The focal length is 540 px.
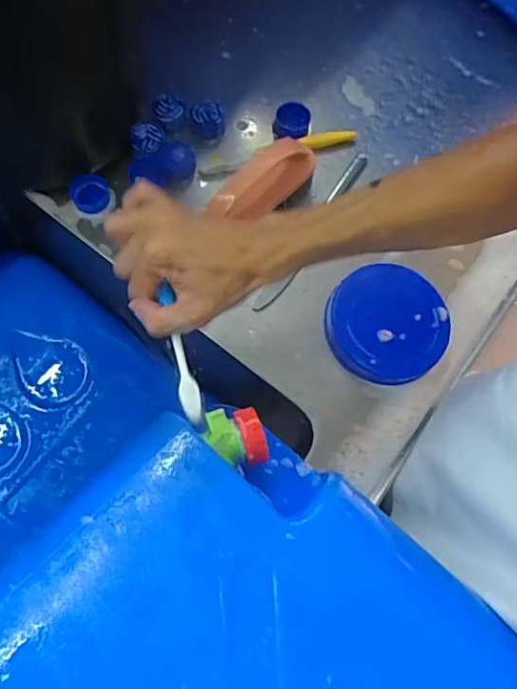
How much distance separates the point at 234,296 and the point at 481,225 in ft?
0.600

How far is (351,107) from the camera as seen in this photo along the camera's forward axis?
2.071ft

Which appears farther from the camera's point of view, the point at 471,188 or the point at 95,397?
the point at 95,397

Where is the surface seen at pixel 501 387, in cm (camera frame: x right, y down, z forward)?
(18.8, 3.3, 42.9)

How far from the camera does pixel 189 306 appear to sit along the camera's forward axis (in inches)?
14.55

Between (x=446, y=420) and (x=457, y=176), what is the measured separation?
0.691 ft

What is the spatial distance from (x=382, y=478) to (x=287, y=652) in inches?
9.49

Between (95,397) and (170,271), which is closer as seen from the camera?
(170,271)

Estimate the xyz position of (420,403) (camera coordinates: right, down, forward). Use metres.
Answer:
(0.157, 0.058, 0.532)

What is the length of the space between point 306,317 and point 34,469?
350mm

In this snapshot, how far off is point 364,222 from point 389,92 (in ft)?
1.140

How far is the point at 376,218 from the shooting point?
37.6cm

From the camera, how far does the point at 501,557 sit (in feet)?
1.149

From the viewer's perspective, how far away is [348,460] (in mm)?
507

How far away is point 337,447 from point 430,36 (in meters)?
0.522

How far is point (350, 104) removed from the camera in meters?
0.631

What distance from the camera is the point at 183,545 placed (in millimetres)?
314

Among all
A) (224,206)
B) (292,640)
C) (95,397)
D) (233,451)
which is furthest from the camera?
(95,397)

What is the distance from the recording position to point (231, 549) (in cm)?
31.1

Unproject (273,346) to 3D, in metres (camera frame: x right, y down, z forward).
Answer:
(0.015, 0.002, 0.538)

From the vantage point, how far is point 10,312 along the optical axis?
2.182 ft

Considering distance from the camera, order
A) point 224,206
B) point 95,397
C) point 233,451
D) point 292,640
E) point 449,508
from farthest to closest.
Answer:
point 95,397
point 224,206
point 449,508
point 233,451
point 292,640

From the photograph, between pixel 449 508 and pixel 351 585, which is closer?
pixel 351 585
